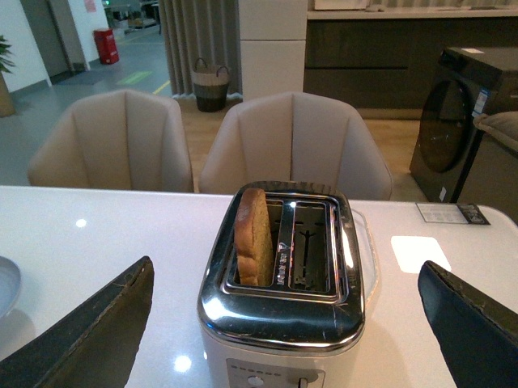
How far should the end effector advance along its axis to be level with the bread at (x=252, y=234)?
17.2 cm
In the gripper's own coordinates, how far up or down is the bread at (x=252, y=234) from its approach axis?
11.4 cm down
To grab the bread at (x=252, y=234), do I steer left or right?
Left
